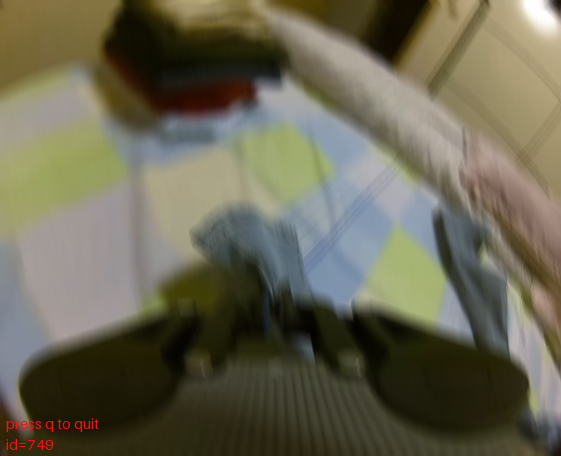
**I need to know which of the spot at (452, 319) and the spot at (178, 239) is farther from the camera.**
spot at (452, 319)

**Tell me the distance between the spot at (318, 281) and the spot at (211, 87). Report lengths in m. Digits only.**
0.280

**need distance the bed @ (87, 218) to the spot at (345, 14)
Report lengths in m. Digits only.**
2.455

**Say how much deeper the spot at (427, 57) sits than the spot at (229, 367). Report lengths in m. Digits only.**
1.370

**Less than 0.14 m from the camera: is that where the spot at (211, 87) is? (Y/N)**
N

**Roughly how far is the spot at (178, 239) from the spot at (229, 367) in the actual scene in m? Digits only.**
0.216

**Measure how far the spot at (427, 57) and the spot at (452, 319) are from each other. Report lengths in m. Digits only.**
1.917

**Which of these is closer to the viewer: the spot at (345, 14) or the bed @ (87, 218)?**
bed @ (87, 218)

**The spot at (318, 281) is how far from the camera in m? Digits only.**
0.304

